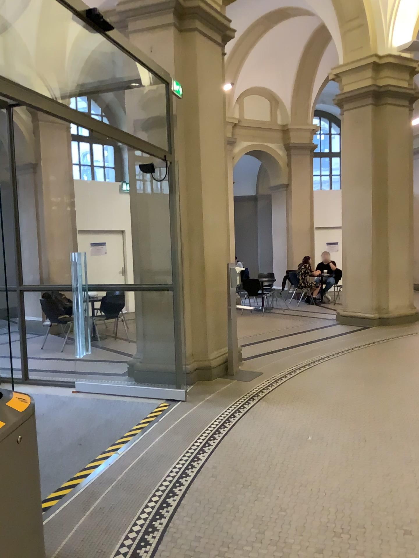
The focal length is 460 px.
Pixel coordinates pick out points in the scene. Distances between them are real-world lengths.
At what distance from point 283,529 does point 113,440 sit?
170 centimetres

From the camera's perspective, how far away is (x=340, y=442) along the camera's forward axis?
3551mm

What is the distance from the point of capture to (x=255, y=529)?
254 cm

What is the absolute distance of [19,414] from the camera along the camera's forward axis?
164cm

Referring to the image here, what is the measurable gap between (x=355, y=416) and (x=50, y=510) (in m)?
2.57

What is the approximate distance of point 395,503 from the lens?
2.72 meters

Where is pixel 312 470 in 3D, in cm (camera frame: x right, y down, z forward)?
(69, 131, 313)

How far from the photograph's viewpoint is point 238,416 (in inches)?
164

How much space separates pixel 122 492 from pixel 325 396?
2357 millimetres

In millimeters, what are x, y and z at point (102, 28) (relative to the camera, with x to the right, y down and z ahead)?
(-809, -1872, 3484)

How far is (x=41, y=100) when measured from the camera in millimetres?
2807

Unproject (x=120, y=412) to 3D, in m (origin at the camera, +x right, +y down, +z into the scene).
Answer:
(-0.85, 1.27, 4.36)

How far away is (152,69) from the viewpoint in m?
4.47

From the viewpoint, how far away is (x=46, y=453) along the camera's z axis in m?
3.52

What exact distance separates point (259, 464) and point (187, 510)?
0.71m

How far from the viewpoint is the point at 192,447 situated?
3.56 meters
